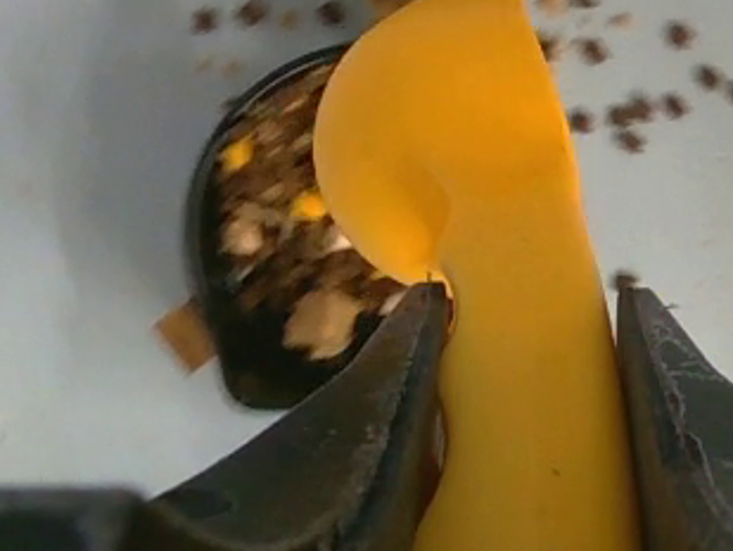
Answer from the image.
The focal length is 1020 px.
the orange scoop at pixel (x=459, y=119) camera range - 16.2cm.
distance camera to the surface at (x=558, y=452) - 11.3cm.
the surface at (x=309, y=195) depth from viewpoint - 34.3cm.
viewer distance to the surface at (x=511, y=502) - 10.9cm.
est. distance the orange scoop at pixel (x=459, y=119) to the surface at (x=511, y=502) - 7.2cm.
